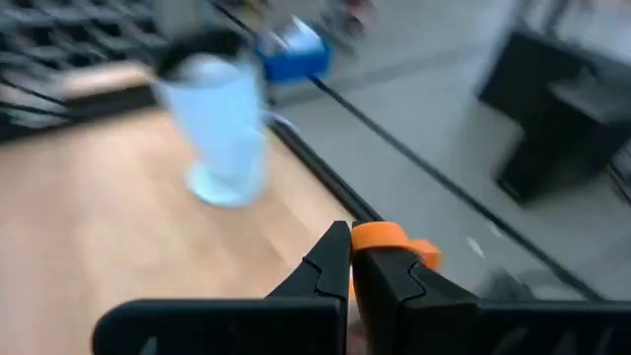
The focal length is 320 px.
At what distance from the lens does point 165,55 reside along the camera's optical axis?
330mm

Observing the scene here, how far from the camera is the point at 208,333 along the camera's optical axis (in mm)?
36

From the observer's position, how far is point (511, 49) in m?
2.150

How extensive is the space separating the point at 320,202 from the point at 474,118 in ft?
7.063

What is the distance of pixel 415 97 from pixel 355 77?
0.493 metres

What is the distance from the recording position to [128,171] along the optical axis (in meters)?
0.451

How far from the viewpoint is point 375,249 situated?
0.266ft

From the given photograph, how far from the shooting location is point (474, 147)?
1997 mm

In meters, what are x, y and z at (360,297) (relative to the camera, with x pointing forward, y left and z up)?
(0.089, -0.012, -0.033)

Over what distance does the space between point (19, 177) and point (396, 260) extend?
21.47 inches

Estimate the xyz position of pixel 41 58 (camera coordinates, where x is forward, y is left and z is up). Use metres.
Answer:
(1.661, 1.450, 0.637)

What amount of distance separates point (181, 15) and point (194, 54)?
2.962 m

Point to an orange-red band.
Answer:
(388, 242)

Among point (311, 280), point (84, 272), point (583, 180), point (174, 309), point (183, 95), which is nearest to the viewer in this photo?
point (174, 309)

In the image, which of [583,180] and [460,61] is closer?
[583,180]

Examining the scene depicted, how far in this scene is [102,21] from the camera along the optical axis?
1715 mm

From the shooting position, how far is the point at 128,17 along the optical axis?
1782 millimetres

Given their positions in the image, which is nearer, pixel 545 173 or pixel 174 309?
pixel 174 309
